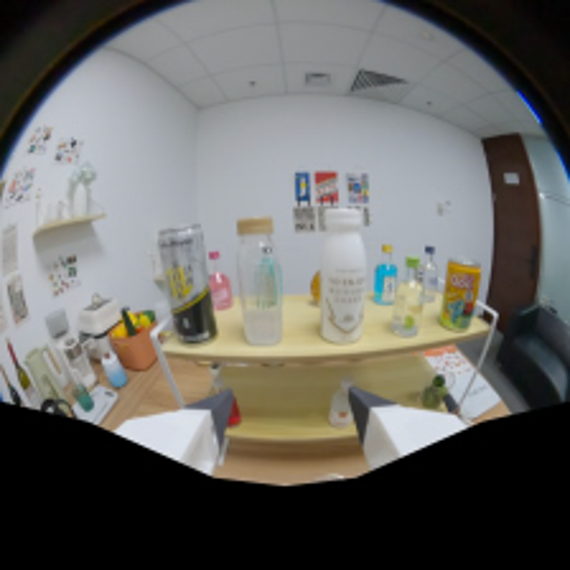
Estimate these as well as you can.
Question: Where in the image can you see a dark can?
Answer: (187, 286)

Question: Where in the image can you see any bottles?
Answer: (342, 293)

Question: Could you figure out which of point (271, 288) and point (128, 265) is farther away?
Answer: point (128, 265)

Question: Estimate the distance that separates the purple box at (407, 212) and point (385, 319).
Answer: purple box not found

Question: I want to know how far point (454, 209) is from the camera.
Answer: 71.4 inches

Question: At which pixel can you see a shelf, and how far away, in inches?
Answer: (319, 347), 9.6 inches

